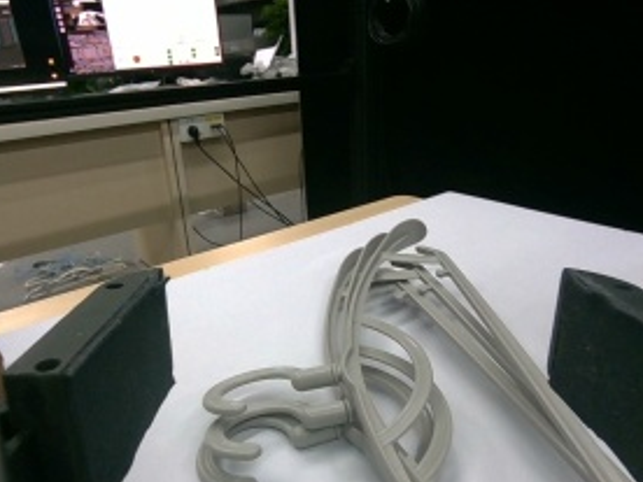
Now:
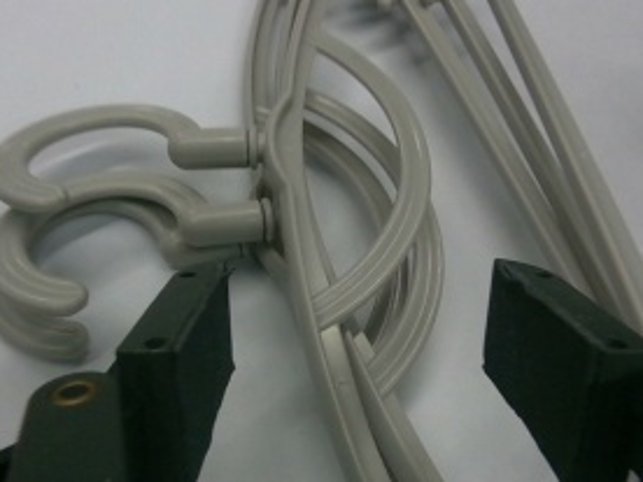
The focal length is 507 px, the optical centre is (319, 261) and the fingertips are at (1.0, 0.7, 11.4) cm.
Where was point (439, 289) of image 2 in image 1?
[450, 431]
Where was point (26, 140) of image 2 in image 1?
[219, 387]
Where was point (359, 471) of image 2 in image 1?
out of view
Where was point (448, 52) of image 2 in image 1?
[443, 318]
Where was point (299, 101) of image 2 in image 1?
[357, 350]
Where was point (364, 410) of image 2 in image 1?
out of view
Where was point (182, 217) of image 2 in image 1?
[302, 415]
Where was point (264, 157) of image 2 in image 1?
[341, 377]
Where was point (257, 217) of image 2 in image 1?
[342, 408]
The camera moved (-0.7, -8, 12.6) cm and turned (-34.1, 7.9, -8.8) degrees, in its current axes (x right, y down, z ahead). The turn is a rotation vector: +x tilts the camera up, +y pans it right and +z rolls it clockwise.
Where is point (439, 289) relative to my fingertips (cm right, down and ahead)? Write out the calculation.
In image 1: (450, 431)
Lens distortion: small
With the camera's turn undone = (450, 431) rotated by (34.1, -7.9, 8.8) degrees = (371, 132)
Disparity in y = 132 − 289 = -157 px
Pixels from centre = 132 − 261 = -129 px
Depth = (focal length × move down − pixels from centre × move ahead) ÷ disparity = (507 × (-8) − (-129) × 12.6) ÷ (-157) = (-4056 − (-1625.4)) ÷ (-157) = -2430.6 ÷ (-157) = 15.5 cm
Right of the camera = (x − centre x) × depth ÷ focal length = (439 − 319) × 15.5 ÷ 507 = 3.7 cm
Down from the camera = (y − centre y) × depth ÷ focal length = (289 − 261) × 15.5 ÷ 507 = 0.9 cm
Offset = (right, down, depth) − fingertips = (3.7, 0.9, 15.5) − (1.0, 0.7, 11.4) = (2.7, 0.2, 4.1) cm
Between the fingers? no
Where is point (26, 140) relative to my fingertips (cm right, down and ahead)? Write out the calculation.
In image 1: (219, 387)
Lens distortion: small
With the camera's turn undone = (219, 387) rotated by (34.1, -7.9, 8.8) degrees = (141, 50)
Disparity in x = 141 − 26 = 115 px
Pixels from centre = 141 − 319 = -178 px
Depth = (focal length × move right − pixels from centre × move ahead) ÷ disparity = (507 × (-0.7) − (-178) × 12.6) ÷ 115 = (-354.9 − (-2242.8)) ÷ 115 = 1887.9 ÷ 115 = 16.4 cm
Right of the camera = (x − centre x) × depth ÷ focal length = (26 − 319) × 16.4 ÷ 507 = -9.5 cm
Down from the camera = (y − centre y) × depth ÷ focal length = (140 − 261) × 16.4 ÷ 507 = -3.9 cm
Offset = (right, down, depth) − fingertips = (-9.5, -3.9, 16.4) − (1.0, 0.7, 11.4) = (-10.5, -4.6, 5.0) cm
Between the fingers? no
